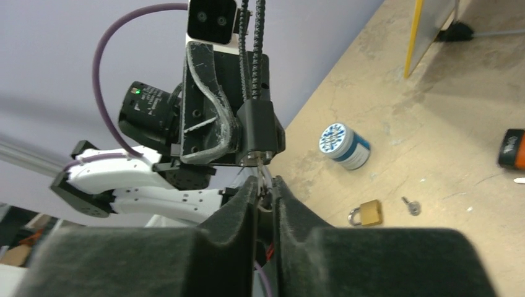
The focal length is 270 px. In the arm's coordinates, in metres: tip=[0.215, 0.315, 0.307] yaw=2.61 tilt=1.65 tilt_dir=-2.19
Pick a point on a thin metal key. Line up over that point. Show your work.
Thin metal key: at (414, 206)
Where the gripper would land: (480, 294)
Gap right in the picture ~ -0.022 m
Gap up in the picture ~ 0.119 m
Picture right, in the arm's axes = (cos(yaw), sin(yaw)) = (cos(2.61), sin(2.61)) = (-0.862, 0.507)
Picture up, in the arm's axes = (-sin(yaw), cos(yaw)) = (-0.507, -0.862)
Move = gap right * picture right + gap up * picture up = -0.022 * (-0.862, 0.507) + 0.119 * (-0.507, -0.862) = (-0.041, -0.114) m
Goal = tip + move = (0.215, 0.315) + (-0.041, -0.114) = (0.174, 0.201) m
Distance to move = sqrt((-0.041)**2 + (-0.114)**2) = 0.121 m
Lined up before the move (within 0.02 m)? 0.121 >= 0.02, so no
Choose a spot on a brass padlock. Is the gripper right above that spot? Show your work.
Brass padlock: at (371, 211)
Where the gripper would land: (480, 294)
Gap right in the picture ~ -0.081 m
Gap up in the picture ~ 0.136 m
Picture right, in the arm's axes = (cos(yaw), sin(yaw)) = (cos(2.61), sin(2.61)) = (-0.862, 0.507)
Picture up, in the arm's axes = (-sin(yaw), cos(yaw)) = (-0.507, -0.862)
Move = gap right * picture right + gap up * picture up = -0.081 * (-0.862, 0.507) + 0.136 * (-0.507, -0.862) = (0.001, -0.158) m
Goal = tip + move = (0.215, 0.315) + (0.001, -0.158) = (0.216, 0.157) m
Distance to move = sqrt(0.001**2 + (-0.158)**2) = 0.158 m
Lined up (within 0.02 m)? 0.158 >= 0.02, so no
